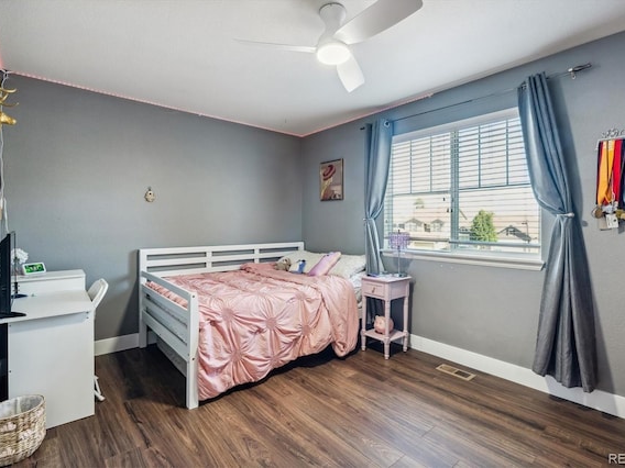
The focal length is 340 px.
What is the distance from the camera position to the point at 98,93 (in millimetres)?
3363

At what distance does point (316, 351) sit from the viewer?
303 centimetres

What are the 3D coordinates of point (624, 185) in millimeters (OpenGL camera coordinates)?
(2024, 317, -2122)

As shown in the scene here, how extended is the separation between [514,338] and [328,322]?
1.55 meters

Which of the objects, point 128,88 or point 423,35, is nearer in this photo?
point 423,35

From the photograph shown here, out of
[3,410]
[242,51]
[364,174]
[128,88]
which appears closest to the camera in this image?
[3,410]

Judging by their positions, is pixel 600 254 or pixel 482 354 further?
pixel 482 354

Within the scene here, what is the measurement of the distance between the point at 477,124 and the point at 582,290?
158 cm

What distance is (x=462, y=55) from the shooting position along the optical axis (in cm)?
250

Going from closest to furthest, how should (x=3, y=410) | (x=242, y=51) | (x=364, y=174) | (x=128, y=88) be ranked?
(x=3, y=410)
(x=242, y=51)
(x=128, y=88)
(x=364, y=174)

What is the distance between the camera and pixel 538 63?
8.35ft

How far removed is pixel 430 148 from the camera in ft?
11.0

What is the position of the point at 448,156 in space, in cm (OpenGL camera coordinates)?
(130, 74, -321)

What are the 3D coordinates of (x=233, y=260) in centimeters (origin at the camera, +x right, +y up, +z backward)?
(-96, -33, -424)

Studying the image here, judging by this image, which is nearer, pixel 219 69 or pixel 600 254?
pixel 600 254

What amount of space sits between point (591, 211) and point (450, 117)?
1.42 meters

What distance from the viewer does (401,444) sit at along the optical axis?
6.47ft

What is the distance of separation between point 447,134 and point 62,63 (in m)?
3.30

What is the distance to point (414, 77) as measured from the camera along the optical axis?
114 inches

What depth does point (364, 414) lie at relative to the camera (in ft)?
7.48

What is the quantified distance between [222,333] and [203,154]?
2319 millimetres

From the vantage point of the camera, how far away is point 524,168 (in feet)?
8.81

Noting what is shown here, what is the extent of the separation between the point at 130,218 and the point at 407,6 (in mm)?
3164
